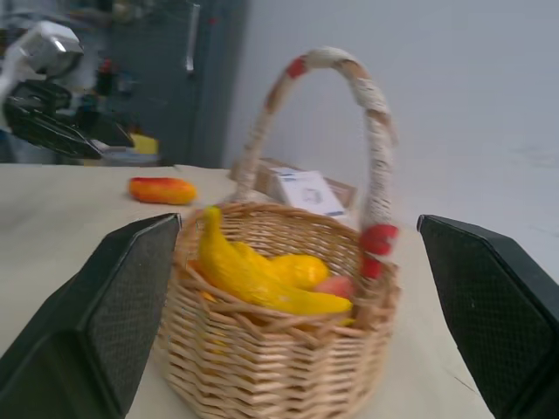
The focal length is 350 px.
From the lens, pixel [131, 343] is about 67 mm away.
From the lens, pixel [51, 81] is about 314 mm away.
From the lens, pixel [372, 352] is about 226 mm away.
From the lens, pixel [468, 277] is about 75 mm away.
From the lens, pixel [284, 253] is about 390 mm away.
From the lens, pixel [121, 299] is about 64 mm away.
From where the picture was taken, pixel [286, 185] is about 734 mm away.
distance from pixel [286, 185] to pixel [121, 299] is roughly 675 mm
